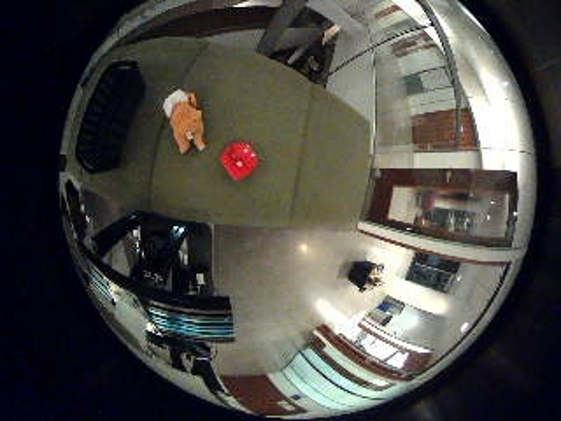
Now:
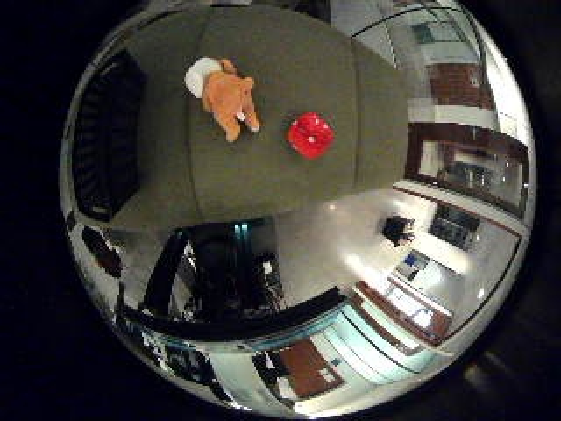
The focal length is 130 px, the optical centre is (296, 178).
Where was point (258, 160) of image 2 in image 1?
[198, 172]
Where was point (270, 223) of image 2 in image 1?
[209, 235]
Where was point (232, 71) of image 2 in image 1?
[194, 103]
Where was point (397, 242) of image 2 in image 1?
[362, 287]
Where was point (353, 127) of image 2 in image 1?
[292, 161]
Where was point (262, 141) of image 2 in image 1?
[204, 158]
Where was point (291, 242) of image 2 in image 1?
[240, 269]
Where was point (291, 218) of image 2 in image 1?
[242, 244]
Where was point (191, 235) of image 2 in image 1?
[142, 223]
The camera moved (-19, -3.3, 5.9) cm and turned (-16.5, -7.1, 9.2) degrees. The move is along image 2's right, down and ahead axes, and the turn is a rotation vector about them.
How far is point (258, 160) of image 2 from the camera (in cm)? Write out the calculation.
Same point in image 1: (198, 172)
Lens distortion: too large to triangulate
Depth by eye ≈ 34.0 cm
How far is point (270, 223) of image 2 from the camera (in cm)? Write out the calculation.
Same point in image 1: (209, 235)
Lens distortion: too large to triangulate
Depth by eye ≈ 52.6 cm
